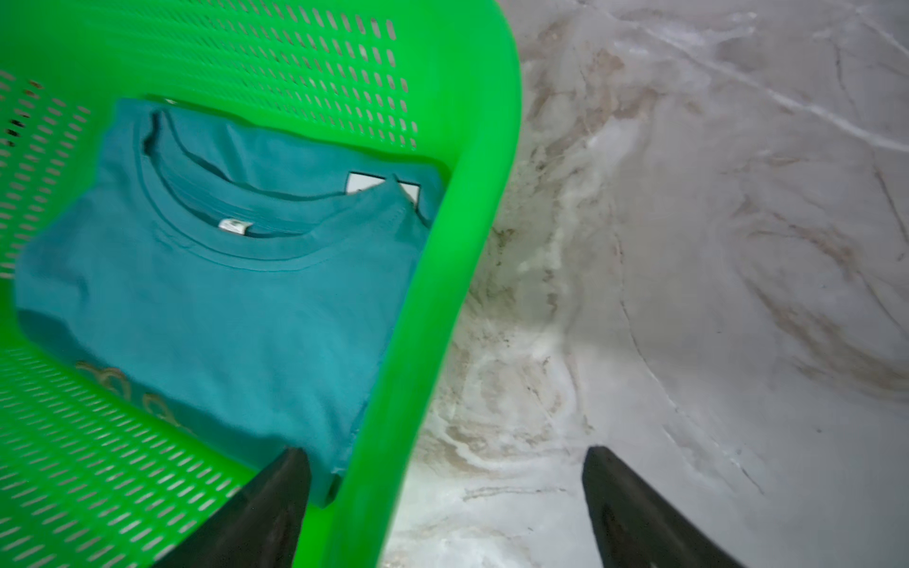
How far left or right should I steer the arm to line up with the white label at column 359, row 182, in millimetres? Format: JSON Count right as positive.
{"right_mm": -56}
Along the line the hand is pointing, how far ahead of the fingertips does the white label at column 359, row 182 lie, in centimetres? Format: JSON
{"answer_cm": 13.4}
